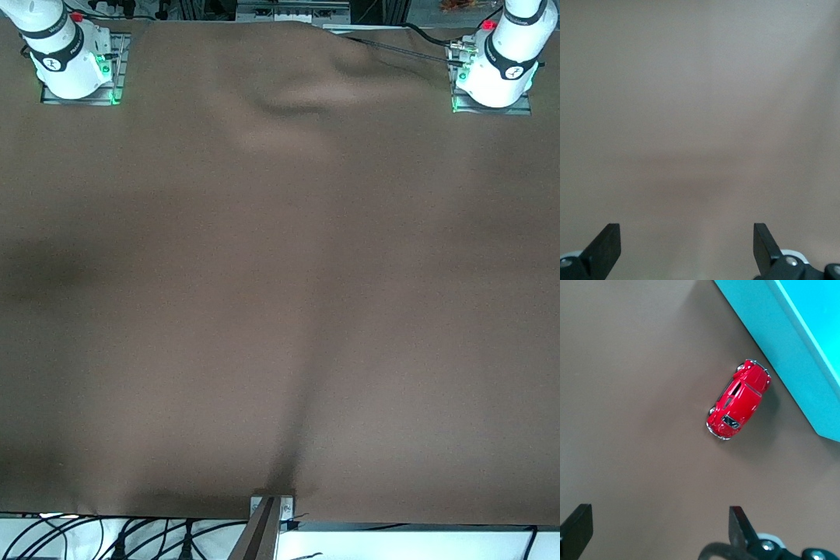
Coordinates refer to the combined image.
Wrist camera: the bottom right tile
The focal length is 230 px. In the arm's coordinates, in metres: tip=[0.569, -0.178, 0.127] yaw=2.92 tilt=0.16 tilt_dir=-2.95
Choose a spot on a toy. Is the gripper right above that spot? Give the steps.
Toy: pixel (739, 399)
Where the gripper would land: (654, 471)
Gap right in the picture ≈ 0.093 m
Gap up in the picture ≈ 0.082 m
Picture right, in the arm's axes = (cos(yaw), sin(yaw)) = (cos(2.92), sin(2.92)) = (-0.976, 0.220)
Picture up, in the arm's axes = (-sin(yaw), cos(yaw)) = (-0.220, -0.976)
Move = gap right · picture right + gap up · picture up = 0.093 · (-0.976, 0.220) + 0.082 · (-0.220, -0.976) = (-0.109, -0.060) m
Target = tip + move = (0.569, -0.178) + (-0.109, -0.060) = (0.460, -0.238) m
Length of the move = √((-0.109)² + (-0.060)²) = 0.124 m
Lined up (within 0.02 m)? 0.124 ≥ 0.02, so no
